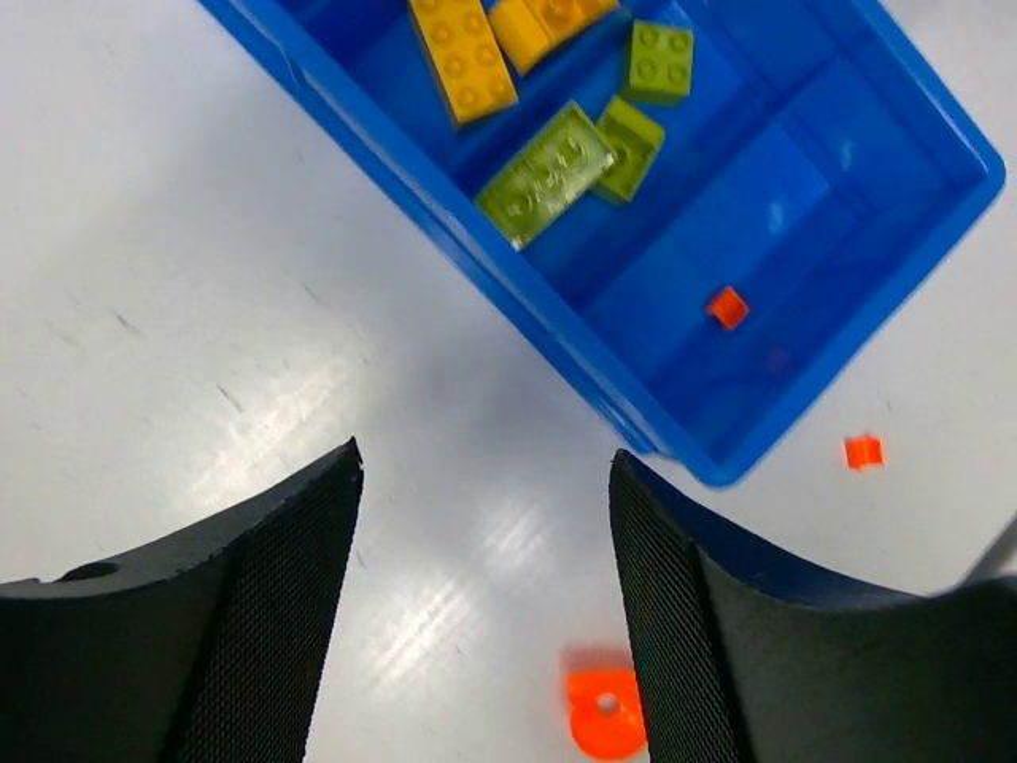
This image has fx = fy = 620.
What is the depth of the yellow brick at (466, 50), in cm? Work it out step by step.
Actual size ≈ 3.3 cm
Edge pixels: (432, 64), (495, 39)
Size in pixels = sqrt((495 - 432)^2 + (64 - 39)^2) = 68 px
Depth = focal length * actual size / size in pixels = 620 * 3.3 / 68 = 30.1 cm
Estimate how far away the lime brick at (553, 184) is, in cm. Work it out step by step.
Actual size ≈ 3.4 cm
Edge pixels: (521, 149), (571, 204)
Size in pixels = sqrt((571 - 521)^2 + (204 - 149)^2) = 74 px
Depth = focal length * actual size / size in pixels = 620 * 3.4 / 74 = 28.5 cm
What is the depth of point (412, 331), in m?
0.315
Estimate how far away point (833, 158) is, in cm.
33.0
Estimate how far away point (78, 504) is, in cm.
29.2
